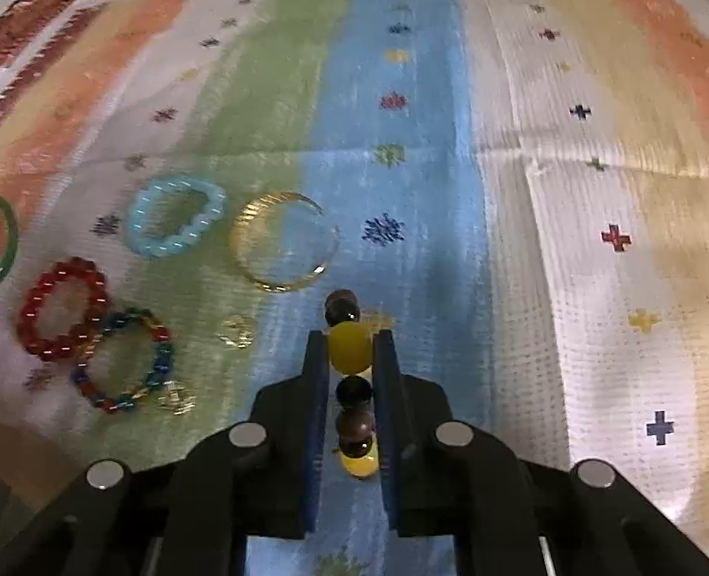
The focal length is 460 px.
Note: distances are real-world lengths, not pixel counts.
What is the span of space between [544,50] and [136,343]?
0.388 metres

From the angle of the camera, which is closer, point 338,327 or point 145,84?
point 338,327

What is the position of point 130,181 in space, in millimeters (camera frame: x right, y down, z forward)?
(-166, -75, 305)

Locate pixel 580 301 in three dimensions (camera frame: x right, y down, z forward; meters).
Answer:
(0.115, 0.009, 0.215)

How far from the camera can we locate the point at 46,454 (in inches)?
7.76

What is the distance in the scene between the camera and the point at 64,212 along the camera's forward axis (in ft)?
0.971

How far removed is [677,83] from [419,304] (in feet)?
1.070

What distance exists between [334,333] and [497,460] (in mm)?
62

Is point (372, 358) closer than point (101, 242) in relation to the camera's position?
Yes

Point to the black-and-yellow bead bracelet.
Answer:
(351, 348)

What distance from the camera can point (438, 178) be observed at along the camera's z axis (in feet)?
0.886

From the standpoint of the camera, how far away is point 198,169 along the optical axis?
30.1cm

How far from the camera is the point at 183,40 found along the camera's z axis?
42.1 cm

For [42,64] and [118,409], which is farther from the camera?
[42,64]

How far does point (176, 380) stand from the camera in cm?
22.2

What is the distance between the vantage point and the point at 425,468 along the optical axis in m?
0.077

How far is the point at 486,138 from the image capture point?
28.5 centimetres

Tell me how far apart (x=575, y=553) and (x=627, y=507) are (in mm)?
12

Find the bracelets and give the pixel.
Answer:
(64, 308)
